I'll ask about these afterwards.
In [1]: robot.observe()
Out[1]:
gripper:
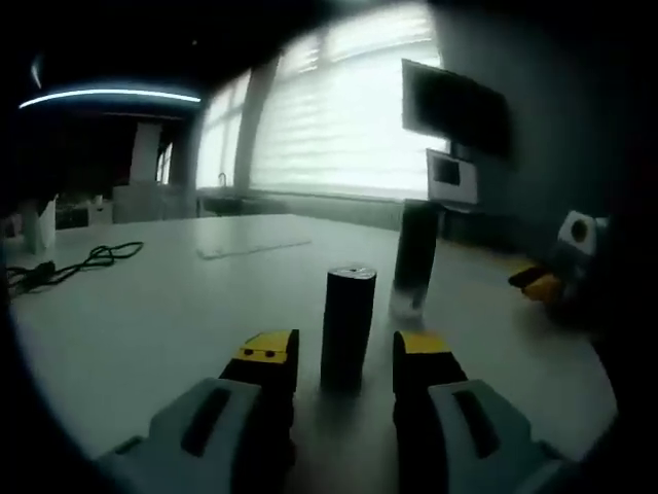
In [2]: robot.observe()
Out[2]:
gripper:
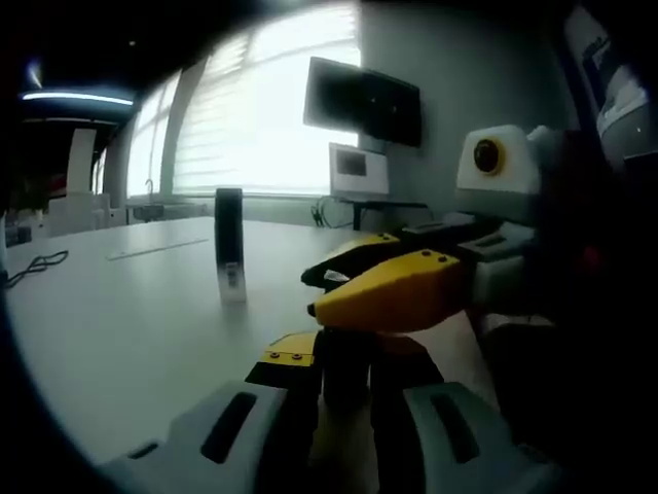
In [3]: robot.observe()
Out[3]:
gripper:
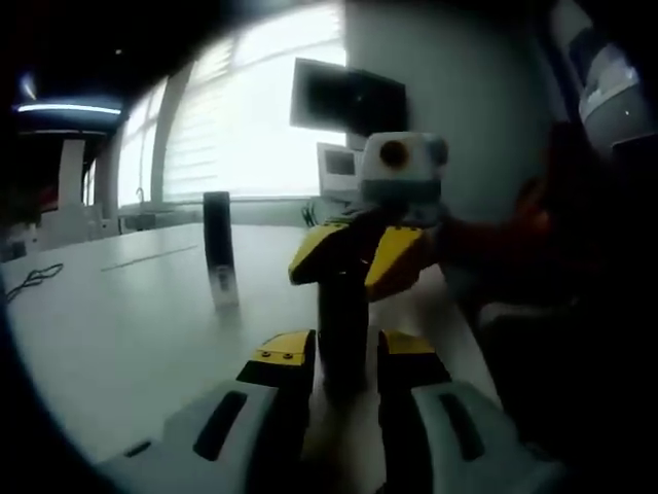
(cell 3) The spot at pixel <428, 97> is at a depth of 94 cm.
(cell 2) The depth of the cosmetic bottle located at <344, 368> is 10 cm.
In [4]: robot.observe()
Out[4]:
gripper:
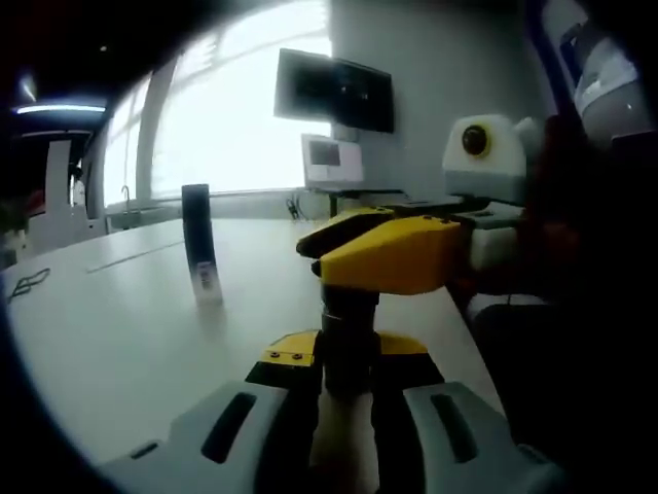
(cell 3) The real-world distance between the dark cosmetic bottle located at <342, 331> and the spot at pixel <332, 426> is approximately 5 cm.
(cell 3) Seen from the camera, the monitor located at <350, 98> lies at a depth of 88 cm.
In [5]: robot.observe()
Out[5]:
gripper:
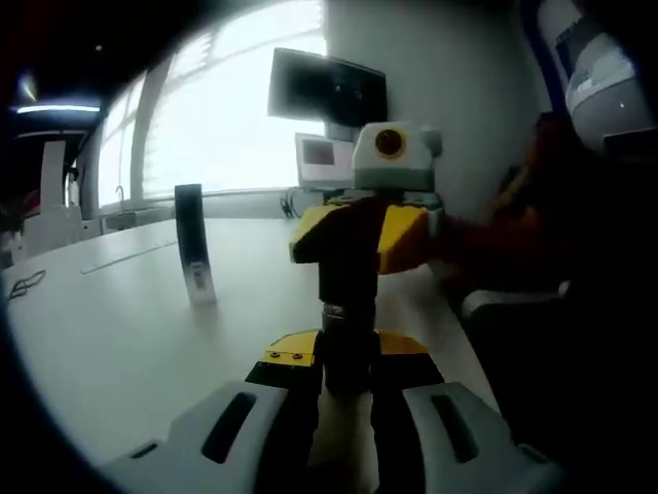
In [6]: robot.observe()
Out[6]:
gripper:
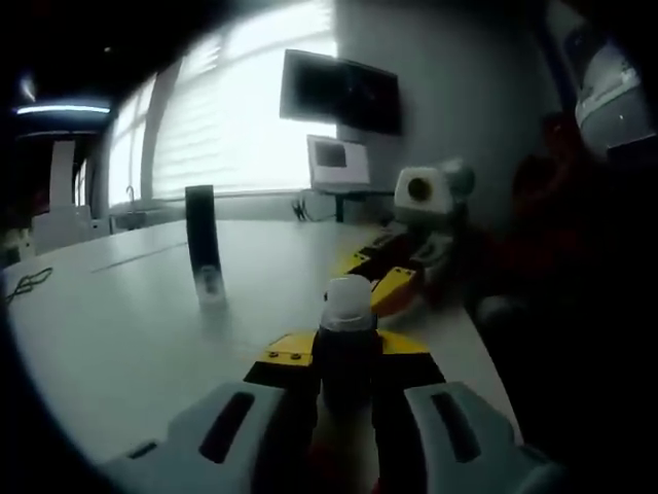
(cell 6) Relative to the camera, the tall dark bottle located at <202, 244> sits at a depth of 18 cm.
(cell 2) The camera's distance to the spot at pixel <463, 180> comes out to 14 cm.
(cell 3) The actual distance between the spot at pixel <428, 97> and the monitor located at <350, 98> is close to 47 cm.
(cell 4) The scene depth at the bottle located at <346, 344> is 9 cm.
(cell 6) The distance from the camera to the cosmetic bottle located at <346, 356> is 9 cm.
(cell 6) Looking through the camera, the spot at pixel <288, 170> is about 124 cm away.
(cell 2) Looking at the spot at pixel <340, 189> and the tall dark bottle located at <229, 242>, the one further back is the spot at pixel <340, 189>.
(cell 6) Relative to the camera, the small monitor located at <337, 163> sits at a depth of 99 cm.
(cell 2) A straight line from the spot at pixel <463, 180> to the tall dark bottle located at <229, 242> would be 22 cm long.
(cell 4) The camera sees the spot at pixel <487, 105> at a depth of 83 cm.
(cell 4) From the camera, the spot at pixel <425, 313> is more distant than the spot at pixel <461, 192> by 3 cm.
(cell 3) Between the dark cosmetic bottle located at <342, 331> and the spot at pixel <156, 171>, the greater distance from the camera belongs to the spot at pixel <156, 171>.
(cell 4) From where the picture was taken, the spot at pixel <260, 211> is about 128 cm away.
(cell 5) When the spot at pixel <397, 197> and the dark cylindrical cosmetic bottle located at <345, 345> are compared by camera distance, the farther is the spot at pixel <397, 197>.
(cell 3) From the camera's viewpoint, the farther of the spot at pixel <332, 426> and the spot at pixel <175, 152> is the spot at pixel <175, 152>.
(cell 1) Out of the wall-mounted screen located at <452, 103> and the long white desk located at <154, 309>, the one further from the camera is the wall-mounted screen.
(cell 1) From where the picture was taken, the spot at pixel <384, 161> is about 126 cm away.
